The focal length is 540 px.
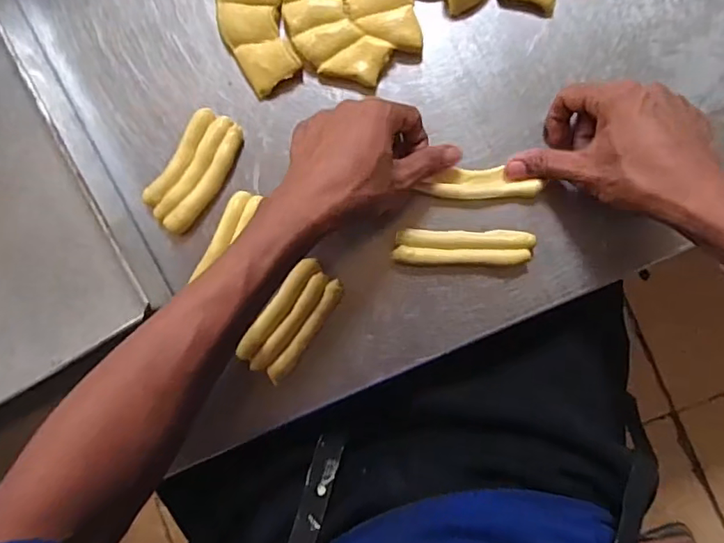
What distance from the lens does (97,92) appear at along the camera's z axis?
0.457 meters

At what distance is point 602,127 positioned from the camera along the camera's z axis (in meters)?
0.376

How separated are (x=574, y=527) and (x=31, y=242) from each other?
0.501 meters

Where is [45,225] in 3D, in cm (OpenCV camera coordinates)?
(-26.7, -3.9, 45.7)

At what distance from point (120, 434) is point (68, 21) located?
14.21 inches

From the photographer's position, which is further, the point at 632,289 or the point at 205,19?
the point at 632,289

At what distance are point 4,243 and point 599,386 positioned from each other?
52.0 centimetres

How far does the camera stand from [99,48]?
458 millimetres

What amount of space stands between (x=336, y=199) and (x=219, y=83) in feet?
0.599

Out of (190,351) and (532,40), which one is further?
(532,40)

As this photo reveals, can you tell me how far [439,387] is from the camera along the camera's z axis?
0.491 m

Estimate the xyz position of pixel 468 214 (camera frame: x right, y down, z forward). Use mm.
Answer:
(86, -46, 442)

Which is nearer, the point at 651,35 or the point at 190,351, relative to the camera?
the point at 190,351

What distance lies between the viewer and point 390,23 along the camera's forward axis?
0.430 meters

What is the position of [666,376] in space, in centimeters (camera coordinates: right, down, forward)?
(68.6, 23.6, 122.3)

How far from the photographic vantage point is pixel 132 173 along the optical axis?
1.505 feet

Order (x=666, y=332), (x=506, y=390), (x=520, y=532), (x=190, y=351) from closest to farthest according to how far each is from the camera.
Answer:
(x=190, y=351) < (x=520, y=532) < (x=506, y=390) < (x=666, y=332)

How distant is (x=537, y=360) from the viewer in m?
0.484

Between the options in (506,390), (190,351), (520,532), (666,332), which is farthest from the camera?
(666,332)

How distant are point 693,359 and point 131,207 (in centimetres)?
120.1

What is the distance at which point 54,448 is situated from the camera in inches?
11.73

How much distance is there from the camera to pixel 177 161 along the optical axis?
441 mm

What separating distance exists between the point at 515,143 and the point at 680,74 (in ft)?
0.460
